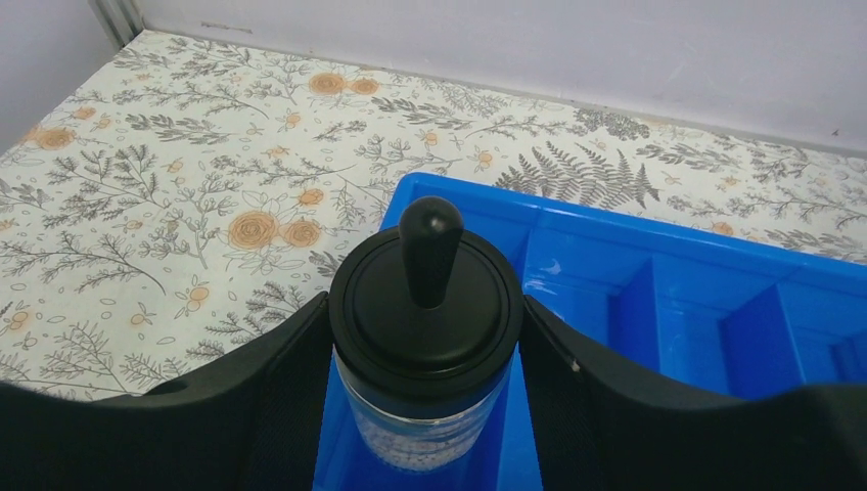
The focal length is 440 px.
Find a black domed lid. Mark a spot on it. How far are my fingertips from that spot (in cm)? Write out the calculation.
Where the fingertips would meet: at (429, 305), depth: about 14.9 cm
Black domed lid: at (425, 288), depth: about 12.0 cm
Forward = object depth - fingertip depth = 12.0 - 14.9 = -2.9 cm
Right of the fingertips: about -0.1 cm
Down from the fingertips: about -0.8 cm
Total distance = sqrt(forward^2 + right^2 + down^2) = sqrt((-2.9)^2 + (-0.1)^2 + (-0.8)^2) = 3.0 cm
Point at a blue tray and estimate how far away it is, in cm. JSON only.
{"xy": [735, 314], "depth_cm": 31.6}
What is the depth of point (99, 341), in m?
0.297
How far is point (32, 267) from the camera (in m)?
0.325
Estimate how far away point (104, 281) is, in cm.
32.3
